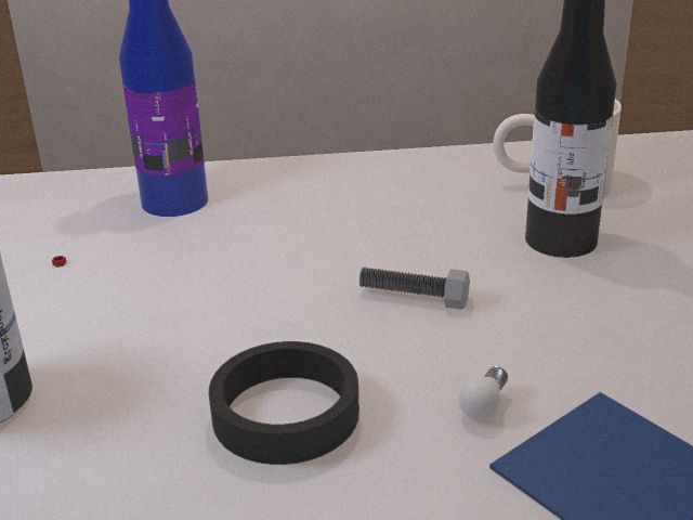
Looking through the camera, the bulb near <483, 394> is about 58 centimeters away.
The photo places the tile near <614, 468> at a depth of 55 centimeters.
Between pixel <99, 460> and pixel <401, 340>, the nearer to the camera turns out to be pixel <99, 460>.
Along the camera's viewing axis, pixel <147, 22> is 77 centimeters out.
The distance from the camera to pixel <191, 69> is 80 centimeters.
